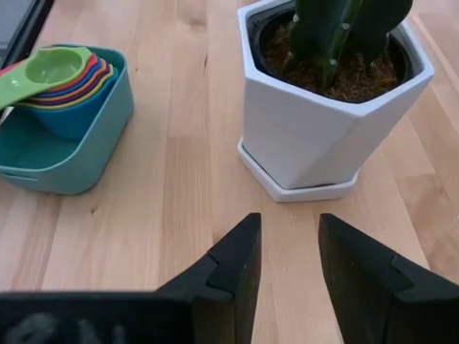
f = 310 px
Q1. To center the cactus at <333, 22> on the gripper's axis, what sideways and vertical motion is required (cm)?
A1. Right 3.0 cm / up 7.4 cm

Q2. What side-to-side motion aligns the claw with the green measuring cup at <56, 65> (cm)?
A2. Left 21.2 cm

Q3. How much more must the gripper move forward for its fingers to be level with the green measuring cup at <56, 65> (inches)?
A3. 8.5 in

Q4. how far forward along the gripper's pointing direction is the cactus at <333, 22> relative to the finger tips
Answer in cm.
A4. 10.6 cm

